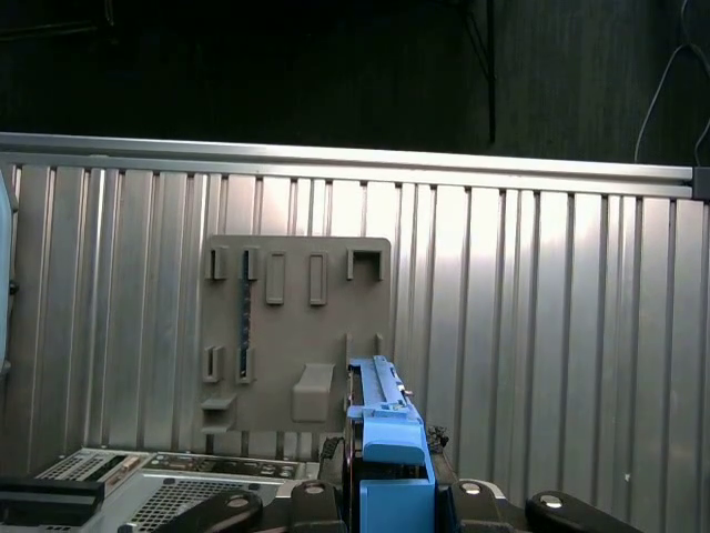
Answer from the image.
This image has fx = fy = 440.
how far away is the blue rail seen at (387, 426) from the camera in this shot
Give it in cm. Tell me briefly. The depth is 13.5 centimeters.
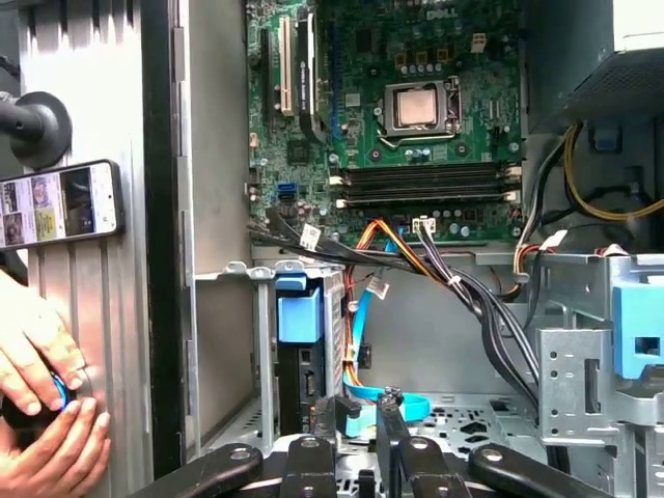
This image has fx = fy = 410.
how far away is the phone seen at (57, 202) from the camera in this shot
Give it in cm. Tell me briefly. The depth is 43.3 centimeters.
